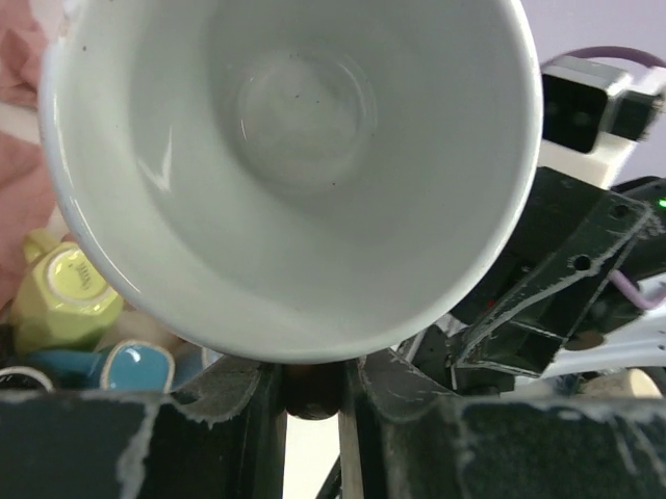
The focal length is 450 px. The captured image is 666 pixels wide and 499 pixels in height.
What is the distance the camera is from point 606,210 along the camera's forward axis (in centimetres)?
22.6

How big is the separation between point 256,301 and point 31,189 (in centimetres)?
43.8

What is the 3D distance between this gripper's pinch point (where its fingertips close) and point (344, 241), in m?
0.043

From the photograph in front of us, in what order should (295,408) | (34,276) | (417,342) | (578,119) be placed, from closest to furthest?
(295,408) → (578,119) → (34,276) → (417,342)

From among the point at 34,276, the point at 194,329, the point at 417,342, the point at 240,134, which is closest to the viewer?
the point at 194,329

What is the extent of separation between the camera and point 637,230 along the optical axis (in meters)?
0.221

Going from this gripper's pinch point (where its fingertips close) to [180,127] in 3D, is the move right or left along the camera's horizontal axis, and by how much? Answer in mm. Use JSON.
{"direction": "left", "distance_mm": 29}

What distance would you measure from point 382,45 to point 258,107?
4.2cm

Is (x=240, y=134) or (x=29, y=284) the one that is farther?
(x=29, y=284)

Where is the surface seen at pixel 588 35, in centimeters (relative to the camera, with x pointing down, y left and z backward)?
(-27.7, -32.9, -58.7)

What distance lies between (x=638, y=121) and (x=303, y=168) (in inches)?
7.94

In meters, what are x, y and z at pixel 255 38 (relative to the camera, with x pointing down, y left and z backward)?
(-0.054, 0.020, -0.113)

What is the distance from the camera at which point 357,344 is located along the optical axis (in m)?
0.085

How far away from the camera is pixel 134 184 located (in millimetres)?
89

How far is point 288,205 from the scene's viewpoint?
0.128 m

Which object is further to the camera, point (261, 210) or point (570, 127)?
point (570, 127)

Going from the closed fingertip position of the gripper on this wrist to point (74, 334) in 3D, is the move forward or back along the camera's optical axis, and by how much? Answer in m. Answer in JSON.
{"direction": "forward", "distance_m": 0.182}

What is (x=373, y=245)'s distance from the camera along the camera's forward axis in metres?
0.108

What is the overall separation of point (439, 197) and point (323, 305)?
1.37 inches

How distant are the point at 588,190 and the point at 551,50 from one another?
0.474 m

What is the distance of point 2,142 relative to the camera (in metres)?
0.442

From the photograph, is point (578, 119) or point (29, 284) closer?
point (578, 119)

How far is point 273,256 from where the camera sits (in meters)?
0.110

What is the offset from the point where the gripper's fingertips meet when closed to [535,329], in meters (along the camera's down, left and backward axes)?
(0.021, -0.109, -0.080)

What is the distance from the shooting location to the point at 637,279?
0.301 m

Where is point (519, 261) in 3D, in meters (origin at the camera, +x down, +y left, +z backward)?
(0.007, -0.105, -0.255)

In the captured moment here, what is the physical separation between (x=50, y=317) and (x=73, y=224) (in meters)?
0.293
